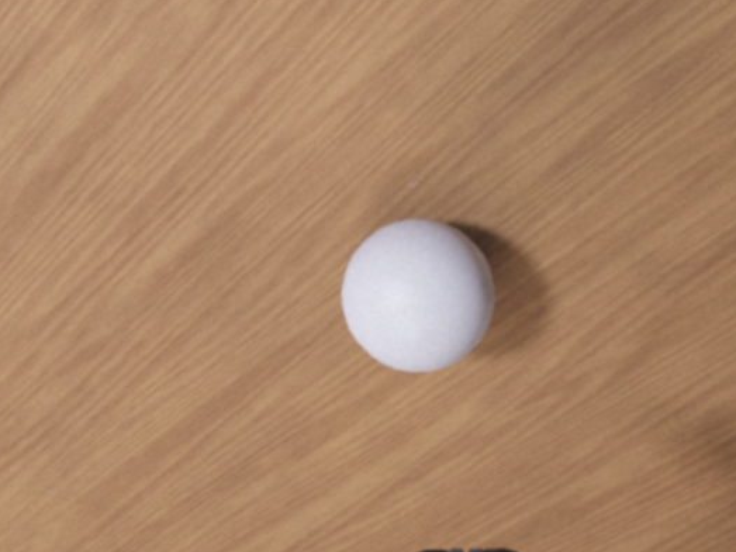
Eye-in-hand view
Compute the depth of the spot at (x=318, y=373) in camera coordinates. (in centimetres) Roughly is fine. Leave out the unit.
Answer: 20
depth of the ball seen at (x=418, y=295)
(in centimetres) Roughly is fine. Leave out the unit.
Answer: 15
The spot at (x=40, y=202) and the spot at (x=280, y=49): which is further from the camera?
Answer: spot at (x=40, y=202)
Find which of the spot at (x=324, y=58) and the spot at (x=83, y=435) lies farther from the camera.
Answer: spot at (x=83, y=435)
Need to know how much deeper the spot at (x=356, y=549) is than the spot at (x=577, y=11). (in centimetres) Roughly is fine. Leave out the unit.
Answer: 9
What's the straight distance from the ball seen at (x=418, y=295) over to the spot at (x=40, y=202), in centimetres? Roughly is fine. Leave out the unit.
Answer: 12
